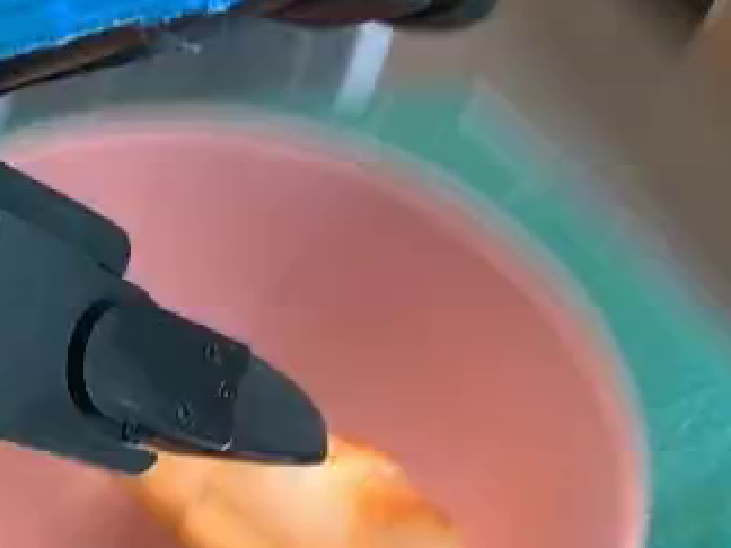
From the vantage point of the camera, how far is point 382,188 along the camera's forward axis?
29.6 centimetres

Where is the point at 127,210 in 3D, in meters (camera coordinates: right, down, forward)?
(-0.077, -0.020, 0.281)

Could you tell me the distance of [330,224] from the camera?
11.83 inches

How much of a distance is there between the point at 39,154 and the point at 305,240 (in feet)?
0.300

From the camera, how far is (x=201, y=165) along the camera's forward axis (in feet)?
0.953

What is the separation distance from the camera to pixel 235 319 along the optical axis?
0.301 metres

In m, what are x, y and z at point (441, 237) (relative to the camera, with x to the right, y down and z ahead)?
(0.024, -0.012, 0.293)

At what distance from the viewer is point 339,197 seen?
0.298 m

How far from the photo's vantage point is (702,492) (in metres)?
0.369

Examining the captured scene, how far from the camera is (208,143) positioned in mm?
290

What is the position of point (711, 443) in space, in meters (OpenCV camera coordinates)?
(0.149, 0.073, 0.394)

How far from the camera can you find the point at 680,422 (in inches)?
15.69

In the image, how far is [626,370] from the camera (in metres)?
0.416

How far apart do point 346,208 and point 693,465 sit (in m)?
0.194

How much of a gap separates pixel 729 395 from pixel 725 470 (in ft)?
0.171
